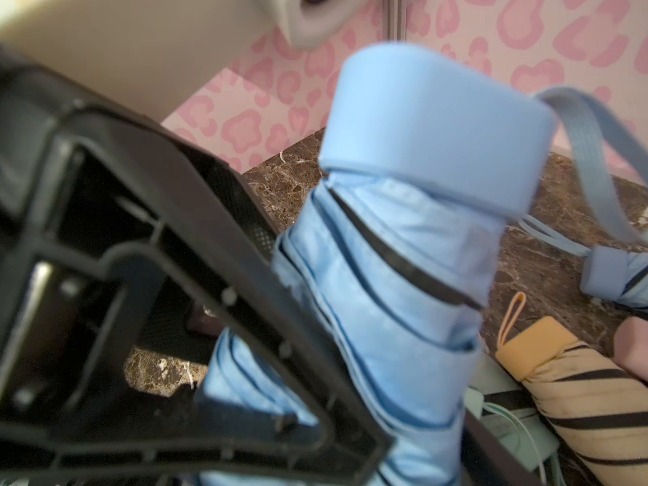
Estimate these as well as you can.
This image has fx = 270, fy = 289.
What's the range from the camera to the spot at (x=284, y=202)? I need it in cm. The depth is 48.7 cm.
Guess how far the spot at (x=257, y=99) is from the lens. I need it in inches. Approximately 21.3 in.
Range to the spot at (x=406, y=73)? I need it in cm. Somewhere near 5.1 cm.
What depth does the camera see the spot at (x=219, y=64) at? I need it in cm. Maybe 7.8 cm.
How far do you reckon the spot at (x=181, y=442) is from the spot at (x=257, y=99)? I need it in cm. Around 59.1 cm.
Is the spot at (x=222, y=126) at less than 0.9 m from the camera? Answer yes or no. Yes.
